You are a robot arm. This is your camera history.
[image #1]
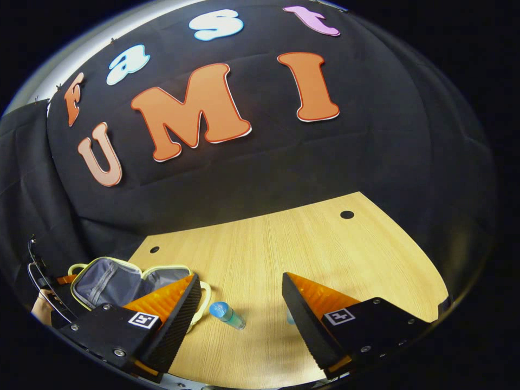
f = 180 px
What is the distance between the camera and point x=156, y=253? 62.3 centimetres.
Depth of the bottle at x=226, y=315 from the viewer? 22.9 centimetres.
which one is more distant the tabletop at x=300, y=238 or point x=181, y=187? Point x=181, y=187.
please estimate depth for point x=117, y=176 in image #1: 55.0 centimetres.
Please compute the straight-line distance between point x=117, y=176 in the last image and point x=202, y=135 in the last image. 44.1 centimetres.
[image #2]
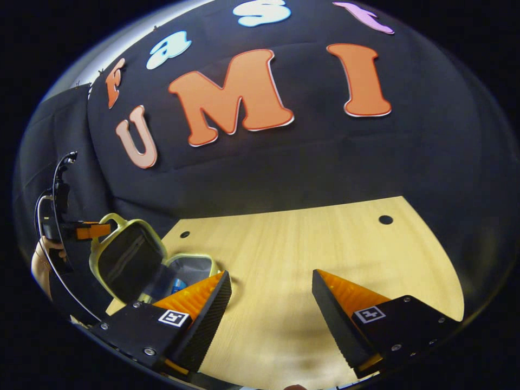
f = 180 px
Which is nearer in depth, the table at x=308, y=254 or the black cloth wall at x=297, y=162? The table.
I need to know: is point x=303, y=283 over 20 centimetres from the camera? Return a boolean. True
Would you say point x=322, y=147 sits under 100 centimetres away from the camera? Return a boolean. True
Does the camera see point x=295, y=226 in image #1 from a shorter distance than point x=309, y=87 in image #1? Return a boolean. False
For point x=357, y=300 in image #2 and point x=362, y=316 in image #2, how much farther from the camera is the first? 2.2 centimetres.
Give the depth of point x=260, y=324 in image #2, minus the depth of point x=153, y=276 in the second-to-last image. -15.9 centimetres.
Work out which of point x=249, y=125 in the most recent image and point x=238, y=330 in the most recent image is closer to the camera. Point x=238, y=330 in the most recent image.
